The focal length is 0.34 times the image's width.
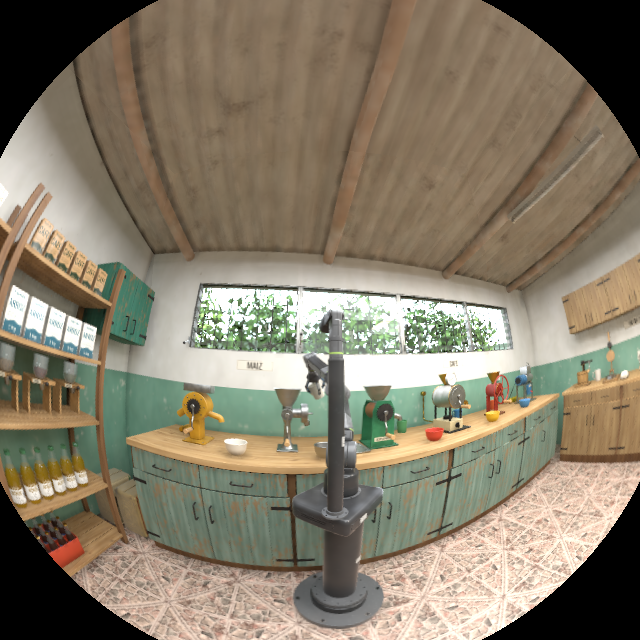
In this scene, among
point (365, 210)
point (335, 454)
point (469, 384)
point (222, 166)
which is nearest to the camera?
point (335, 454)

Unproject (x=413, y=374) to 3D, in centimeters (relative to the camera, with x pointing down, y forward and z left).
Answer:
(49.6, 179.8, -85.0)

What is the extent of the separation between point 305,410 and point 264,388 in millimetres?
511

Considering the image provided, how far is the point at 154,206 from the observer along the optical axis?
1.29 metres

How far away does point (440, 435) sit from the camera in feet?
3.62

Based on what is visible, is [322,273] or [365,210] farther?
[322,273]

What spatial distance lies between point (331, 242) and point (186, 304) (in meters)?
1.40

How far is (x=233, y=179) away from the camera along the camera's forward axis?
121.1 centimetres

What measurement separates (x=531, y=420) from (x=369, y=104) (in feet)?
8.70

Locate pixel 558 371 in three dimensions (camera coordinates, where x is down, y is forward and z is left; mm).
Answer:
(734, 1645, -3400)

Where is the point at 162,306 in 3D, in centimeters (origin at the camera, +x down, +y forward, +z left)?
(-12.6, 164.7, 147.3)

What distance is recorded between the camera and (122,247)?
1.26 meters

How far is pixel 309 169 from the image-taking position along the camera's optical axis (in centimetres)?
119.6

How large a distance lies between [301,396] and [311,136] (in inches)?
71.91

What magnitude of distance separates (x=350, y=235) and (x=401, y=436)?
5.681 feet

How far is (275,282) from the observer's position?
1.87 m

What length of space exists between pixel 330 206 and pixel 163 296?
1706 millimetres

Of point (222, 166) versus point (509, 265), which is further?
point (509, 265)

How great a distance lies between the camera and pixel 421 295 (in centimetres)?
205.9

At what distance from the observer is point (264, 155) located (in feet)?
3.53

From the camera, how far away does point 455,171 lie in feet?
3.59

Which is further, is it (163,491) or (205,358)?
(205,358)

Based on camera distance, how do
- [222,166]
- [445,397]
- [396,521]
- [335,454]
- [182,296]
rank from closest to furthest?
1. [335,454]
2. [396,521]
3. [222,166]
4. [445,397]
5. [182,296]
